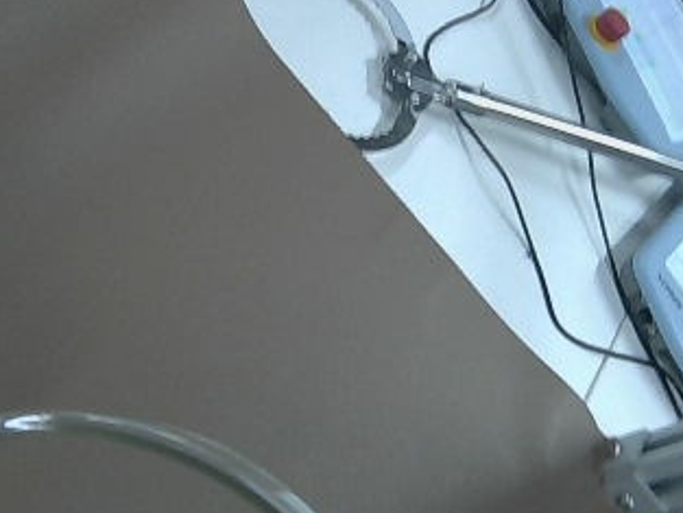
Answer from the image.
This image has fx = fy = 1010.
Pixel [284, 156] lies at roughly 48.7 centimeters from the camera.
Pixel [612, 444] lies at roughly 53.7 centimeters from the camera.
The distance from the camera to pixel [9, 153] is 40.0 centimeters.
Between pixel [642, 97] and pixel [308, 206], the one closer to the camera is pixel [308, 206].
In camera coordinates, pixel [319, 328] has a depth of 45.7 centimeters.
